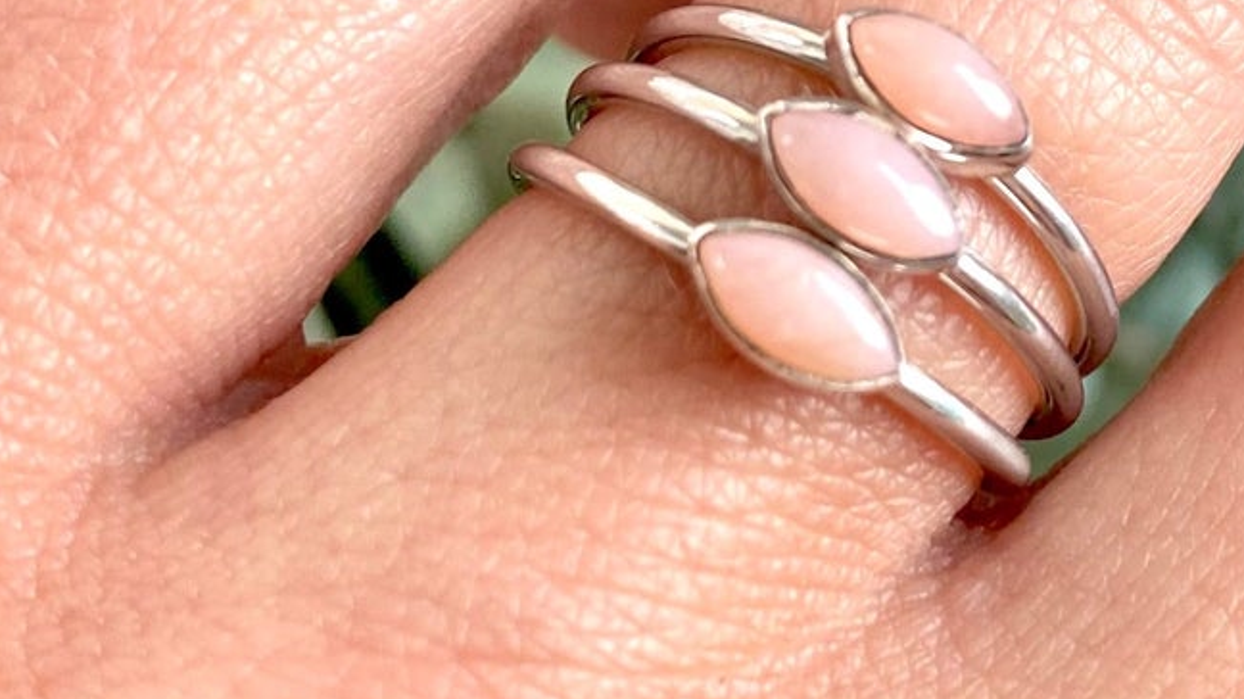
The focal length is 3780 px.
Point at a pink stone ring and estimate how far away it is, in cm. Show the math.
Location: (855, 214)
Edges: (599, 64), (1089, 369)
Apparent span = sqrt((1089 - 599)^2 + (369 - 64)^2) = 577 px
Physical span: about 1.9 cm
Distance = focal length * physical span / apparent span = 3780 * 1.9 / 577 = 12.4 cm
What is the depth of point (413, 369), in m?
0.13
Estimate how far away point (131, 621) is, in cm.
12.6
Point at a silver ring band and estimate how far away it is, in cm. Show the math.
Location: (935, 269)
Edges: (598, 64), (1079, 379)
Apparent span = sqrt((1079 - 598)^2 + (379 - 64)^2) = 575 px
Physical span: about 1.9 cm
Distance = focal length * physical span / apparent span = 3780 * 1.9 / 575 = 12.5 cm
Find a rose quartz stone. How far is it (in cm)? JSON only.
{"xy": [797, 304], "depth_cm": 12.2}
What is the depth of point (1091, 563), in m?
0.13
